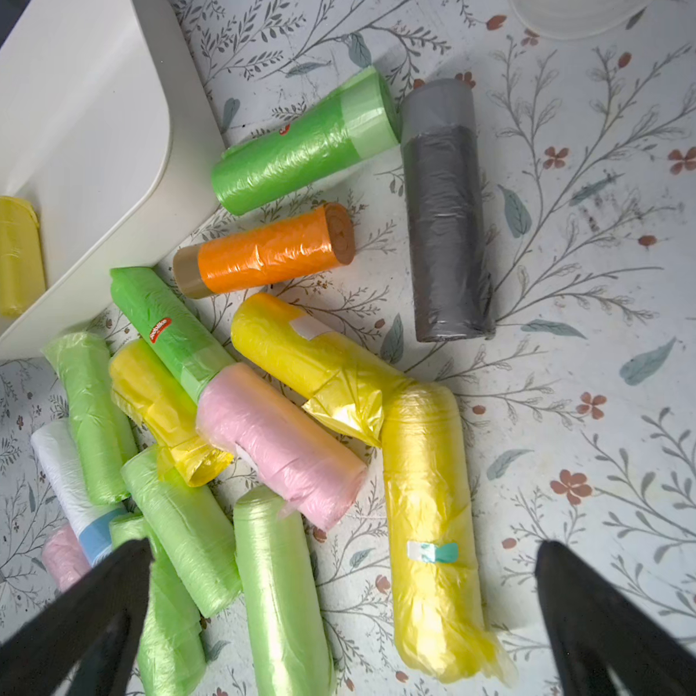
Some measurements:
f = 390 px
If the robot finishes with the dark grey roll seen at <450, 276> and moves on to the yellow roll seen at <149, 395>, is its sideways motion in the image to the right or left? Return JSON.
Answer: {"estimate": "left"}
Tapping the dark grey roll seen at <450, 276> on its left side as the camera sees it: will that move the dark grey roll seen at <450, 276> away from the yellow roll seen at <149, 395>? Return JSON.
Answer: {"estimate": "yes"}
